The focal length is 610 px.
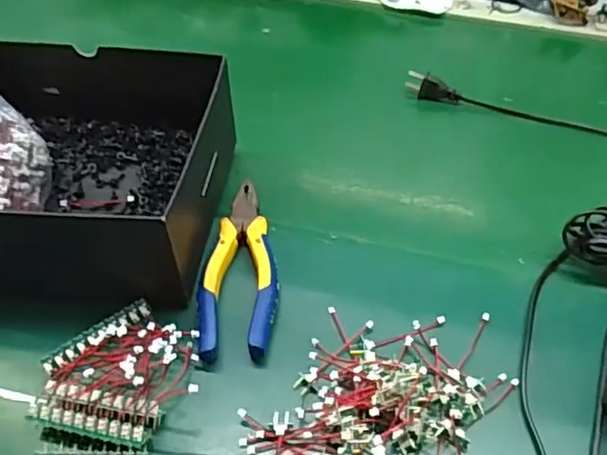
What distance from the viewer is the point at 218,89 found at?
1.541 feet

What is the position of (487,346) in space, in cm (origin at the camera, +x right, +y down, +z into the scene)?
(12.5, 8.0, 40.3)

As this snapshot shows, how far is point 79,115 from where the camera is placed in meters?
0.561

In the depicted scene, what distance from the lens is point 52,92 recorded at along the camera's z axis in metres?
0.545

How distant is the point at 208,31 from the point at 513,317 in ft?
2.035

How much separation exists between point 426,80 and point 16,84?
14.79 inches

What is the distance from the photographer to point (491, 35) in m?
0.798

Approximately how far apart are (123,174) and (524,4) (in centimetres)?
52.3

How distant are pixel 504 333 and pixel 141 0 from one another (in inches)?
26.63

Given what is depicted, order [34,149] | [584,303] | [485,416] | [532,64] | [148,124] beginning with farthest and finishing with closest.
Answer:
1. [532,64]
2. [148,124]
3. [34,149]
4. [584,303]
5. [485,416]

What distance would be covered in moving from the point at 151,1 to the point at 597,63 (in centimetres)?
58.9

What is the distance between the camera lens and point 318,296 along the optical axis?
43.9cm

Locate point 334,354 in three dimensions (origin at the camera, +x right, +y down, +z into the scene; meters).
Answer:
(0.021, 0.084, 0.401)

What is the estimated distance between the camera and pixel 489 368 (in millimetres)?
391

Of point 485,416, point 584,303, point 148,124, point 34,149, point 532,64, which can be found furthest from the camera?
point 532,64

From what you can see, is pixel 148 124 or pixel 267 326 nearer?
pixel 267 326

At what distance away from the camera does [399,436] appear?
0.355 metres

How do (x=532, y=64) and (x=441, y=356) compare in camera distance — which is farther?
(x=532, y=64)

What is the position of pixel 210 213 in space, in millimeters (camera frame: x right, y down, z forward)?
(-71, -11, 472)

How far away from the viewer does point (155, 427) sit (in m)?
0.370

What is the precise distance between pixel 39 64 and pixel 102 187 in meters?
0.119

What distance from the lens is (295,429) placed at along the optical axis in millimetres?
369

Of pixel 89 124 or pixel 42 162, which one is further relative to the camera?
pixel 89 124
